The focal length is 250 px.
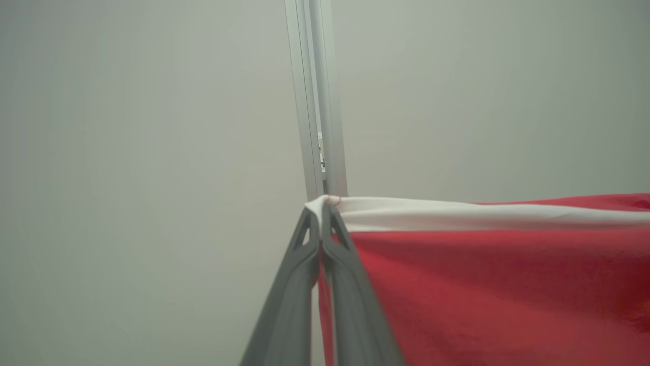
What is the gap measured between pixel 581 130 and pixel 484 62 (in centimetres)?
29.3

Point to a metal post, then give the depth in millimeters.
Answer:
[317, 101], 483 millimeters

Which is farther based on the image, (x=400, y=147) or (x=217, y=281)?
(x=400, y=147)

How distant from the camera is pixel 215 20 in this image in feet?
1.418

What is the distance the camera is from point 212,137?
1.489 feet

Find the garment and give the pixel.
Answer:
(482, 274)

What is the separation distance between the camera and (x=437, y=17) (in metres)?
0.501

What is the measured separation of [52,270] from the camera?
39.5cm

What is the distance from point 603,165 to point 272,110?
0.784m

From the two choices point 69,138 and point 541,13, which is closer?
point 69,138

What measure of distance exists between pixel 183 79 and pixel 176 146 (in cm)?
11.9

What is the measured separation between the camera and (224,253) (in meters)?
0.467

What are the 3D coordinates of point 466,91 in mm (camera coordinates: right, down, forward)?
(310, -224, 533)

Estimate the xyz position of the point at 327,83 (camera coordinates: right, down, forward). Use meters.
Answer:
(0.006, -0.214, 0.480)

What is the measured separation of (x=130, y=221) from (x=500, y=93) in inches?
30.91

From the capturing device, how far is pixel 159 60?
1.370 feet

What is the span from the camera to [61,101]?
1.268ft

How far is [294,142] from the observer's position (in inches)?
19.29
